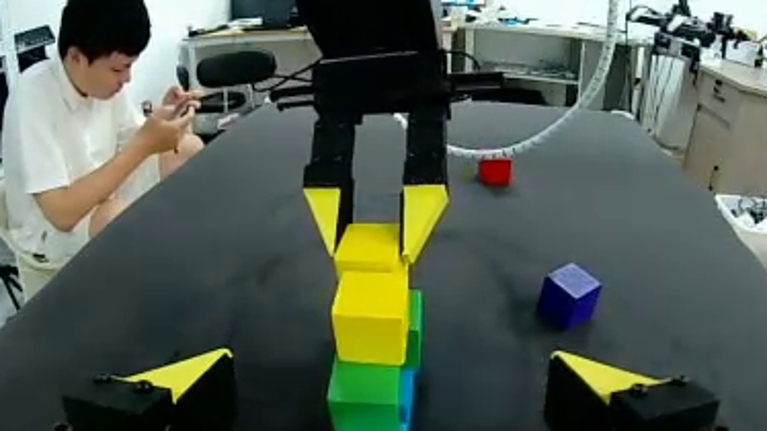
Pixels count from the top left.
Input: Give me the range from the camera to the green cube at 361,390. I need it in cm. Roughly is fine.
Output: 17 centimetres
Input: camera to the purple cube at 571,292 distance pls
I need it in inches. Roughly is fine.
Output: 10 inches
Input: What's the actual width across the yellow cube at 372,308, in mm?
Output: 31 millimetres
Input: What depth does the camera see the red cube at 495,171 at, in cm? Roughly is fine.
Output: 47 centimetres
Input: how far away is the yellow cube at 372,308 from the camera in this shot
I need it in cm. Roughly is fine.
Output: 18 centimetres
